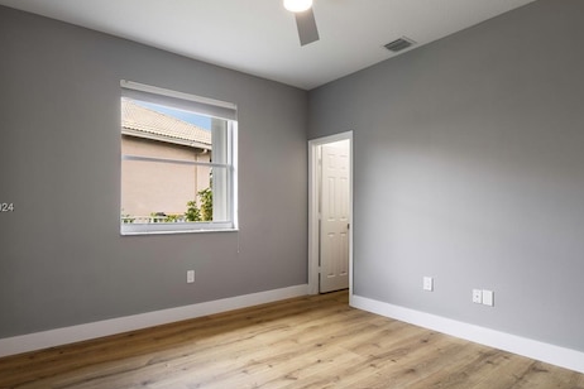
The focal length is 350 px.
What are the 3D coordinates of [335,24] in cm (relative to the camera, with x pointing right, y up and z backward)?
(34, 141, -302)

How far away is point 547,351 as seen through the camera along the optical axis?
270 centimetres

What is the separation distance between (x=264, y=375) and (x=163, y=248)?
158 cm

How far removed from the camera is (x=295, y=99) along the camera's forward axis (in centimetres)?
446

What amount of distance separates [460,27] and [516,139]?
1.08 meters

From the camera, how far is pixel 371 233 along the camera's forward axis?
388 centimetres

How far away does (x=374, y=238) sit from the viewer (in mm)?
3836

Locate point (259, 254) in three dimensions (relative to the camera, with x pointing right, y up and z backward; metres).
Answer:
(-0.39, -0.70, -3.99)

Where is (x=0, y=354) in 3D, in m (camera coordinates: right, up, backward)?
(-2.16, -1.18, -2.31)

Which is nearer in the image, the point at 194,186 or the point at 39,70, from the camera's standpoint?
the point at 39,70

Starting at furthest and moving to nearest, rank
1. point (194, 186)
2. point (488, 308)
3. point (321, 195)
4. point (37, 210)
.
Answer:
1. point (321, 195)
2. point (194, 186)
3. point (488, 308)
4. point (37, 210)

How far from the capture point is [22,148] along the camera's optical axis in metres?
2.48

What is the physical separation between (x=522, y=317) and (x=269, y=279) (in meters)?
2.38

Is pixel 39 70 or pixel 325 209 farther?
pixel 325 209

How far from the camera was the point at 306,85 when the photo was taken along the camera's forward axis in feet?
14.5

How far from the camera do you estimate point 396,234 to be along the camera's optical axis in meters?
3.66

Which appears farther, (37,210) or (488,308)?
(488,308)

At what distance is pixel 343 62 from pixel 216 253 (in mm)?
2414

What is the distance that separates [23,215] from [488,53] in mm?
3937

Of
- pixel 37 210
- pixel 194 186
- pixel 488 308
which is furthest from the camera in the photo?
pixel 194 186

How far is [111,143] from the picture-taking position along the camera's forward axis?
2938 mm

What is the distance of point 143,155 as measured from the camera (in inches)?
125

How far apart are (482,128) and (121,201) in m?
3.19
